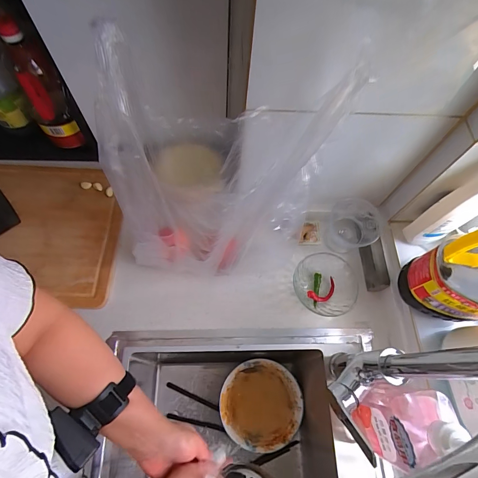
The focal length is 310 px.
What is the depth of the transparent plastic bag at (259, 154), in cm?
44.1
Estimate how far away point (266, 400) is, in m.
0.67
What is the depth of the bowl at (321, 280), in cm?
59.3
